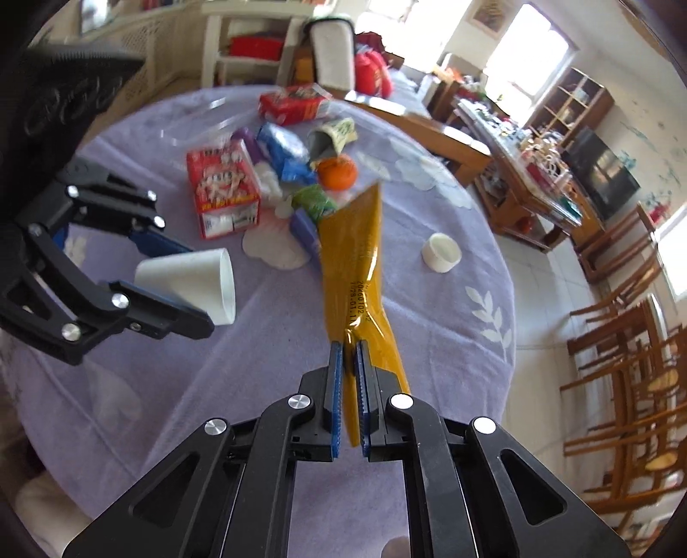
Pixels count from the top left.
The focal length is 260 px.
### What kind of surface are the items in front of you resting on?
They are on a rounded table covered with a pale purple cloth that has a floral and leaf pattern.

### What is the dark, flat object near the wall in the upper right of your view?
A flat-screen TV or monitor

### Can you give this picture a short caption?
A gripper holds up a yellow-orange wrapper while another gripper grasps a white cup-like object above a cluttered table.

### The white cap seen at (441, 253) — depth (m)? Tell me briefly.
Depth: 0.210 m.

